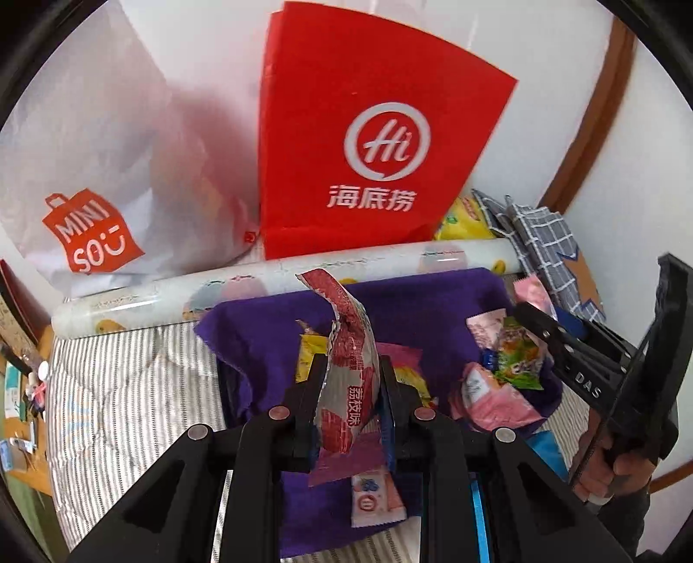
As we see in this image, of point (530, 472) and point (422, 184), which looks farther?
point (422, 184)

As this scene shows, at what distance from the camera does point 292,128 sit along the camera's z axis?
182mm

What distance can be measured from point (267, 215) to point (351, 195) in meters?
0.086

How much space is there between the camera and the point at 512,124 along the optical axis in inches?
13.78

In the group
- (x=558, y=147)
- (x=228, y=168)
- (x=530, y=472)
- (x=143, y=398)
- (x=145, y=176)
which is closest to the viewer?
(x=530, y=472)

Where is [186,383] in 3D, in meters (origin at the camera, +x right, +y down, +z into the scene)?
(-0.147, 0.079, 0.197)

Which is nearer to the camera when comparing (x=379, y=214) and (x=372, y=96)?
(x=372, y=96)

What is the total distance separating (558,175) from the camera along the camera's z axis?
47.4cm

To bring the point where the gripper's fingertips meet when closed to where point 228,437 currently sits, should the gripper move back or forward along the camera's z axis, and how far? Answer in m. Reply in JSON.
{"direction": "back", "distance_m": 0.062}

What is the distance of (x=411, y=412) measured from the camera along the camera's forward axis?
79 millimetres

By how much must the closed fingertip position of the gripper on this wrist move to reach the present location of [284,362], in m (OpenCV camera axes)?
(-0.059, 0.025, 0.096)

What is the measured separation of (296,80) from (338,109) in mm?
45

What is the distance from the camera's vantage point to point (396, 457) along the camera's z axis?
65mm

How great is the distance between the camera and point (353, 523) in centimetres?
13.5

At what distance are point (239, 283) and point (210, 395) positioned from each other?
0.103 meters

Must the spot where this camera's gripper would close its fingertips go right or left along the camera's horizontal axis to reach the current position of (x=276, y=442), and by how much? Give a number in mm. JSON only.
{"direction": "left", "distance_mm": 22}

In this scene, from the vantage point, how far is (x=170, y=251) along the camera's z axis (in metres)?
0.193

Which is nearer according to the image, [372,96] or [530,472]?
[530,472]

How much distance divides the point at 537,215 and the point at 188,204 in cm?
59.6

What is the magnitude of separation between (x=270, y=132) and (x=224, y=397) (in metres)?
0.209

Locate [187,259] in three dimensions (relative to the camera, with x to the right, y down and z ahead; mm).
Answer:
(-152, -33, 213)

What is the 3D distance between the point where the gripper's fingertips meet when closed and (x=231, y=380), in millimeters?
110

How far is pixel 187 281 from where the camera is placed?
207 mm

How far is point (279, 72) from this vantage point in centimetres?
13.8

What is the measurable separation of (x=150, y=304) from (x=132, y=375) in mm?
74

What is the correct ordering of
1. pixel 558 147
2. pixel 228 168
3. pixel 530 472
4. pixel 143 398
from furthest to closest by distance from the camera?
1. pixel 558 147
2. pixel 228 168
3. pixel 143 398
4. pixel 530 472

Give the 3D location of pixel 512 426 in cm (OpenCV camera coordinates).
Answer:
(13.8, 11.3, 17.8)
